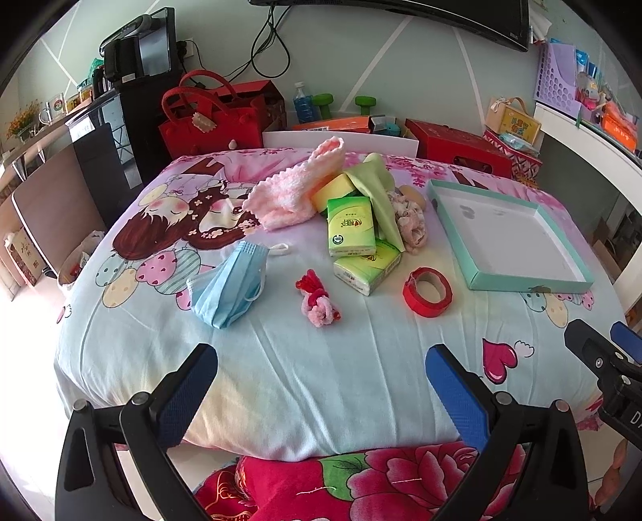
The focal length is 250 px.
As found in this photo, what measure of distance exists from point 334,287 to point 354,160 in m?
0.352

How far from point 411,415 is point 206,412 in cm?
16.8

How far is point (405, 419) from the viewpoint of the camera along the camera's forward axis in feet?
0.535

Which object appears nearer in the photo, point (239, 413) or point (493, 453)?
point (493, 453)

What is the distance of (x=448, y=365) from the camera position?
0.086m

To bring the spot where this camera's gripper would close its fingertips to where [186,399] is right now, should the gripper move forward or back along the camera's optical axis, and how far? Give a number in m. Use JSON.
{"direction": "back", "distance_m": 0.056}

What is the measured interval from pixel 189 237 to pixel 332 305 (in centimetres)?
23.2

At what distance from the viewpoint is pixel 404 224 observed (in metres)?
0.285

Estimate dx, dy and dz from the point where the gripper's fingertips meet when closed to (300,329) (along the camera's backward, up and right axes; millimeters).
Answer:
(-92, -14, -17)

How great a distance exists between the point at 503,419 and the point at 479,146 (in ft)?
2.723

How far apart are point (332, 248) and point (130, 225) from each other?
341 millimetres

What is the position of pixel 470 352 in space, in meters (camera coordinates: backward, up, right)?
(-0.200, -0.075, 0.146)

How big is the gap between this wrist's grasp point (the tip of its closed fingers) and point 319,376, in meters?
0.077

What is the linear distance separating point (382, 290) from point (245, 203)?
197 mm

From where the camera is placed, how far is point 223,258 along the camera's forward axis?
283 mm

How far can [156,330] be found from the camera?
0.214 m

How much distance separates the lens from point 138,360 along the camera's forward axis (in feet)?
0.619

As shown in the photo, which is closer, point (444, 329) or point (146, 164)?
point (444, 329)

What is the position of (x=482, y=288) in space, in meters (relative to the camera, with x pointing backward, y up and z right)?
(-0.248, -0.015, 0.195)

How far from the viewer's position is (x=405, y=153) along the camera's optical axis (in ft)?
1.812

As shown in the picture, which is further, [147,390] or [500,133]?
[500,133]

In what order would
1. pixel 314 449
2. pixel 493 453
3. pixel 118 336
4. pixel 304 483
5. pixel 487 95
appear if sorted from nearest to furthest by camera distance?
pixel 493 453, pixel 304 483, pixel 314 449, pixel 118 336, pixel 487 95

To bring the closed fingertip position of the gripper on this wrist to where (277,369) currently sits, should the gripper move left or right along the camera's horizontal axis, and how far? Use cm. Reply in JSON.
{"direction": "left", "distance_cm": 3.5}

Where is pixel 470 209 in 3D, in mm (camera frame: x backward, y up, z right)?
(-372, 120, 269)

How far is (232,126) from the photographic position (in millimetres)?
513

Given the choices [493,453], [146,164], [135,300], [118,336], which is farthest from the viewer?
[146,164]

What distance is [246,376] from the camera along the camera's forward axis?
0.191 metres
